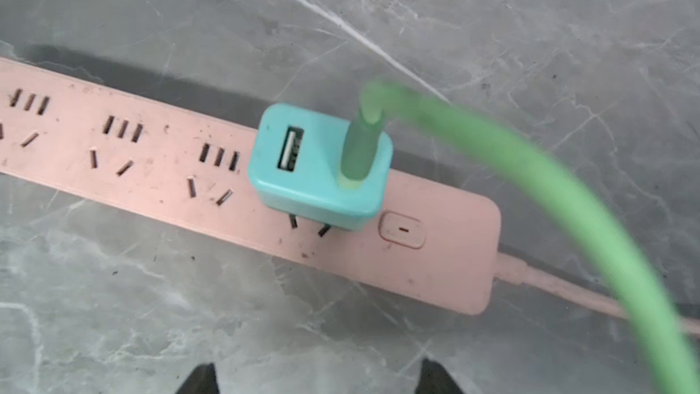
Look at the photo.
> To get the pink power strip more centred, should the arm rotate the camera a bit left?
yes
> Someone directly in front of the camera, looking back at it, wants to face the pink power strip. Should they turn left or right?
right
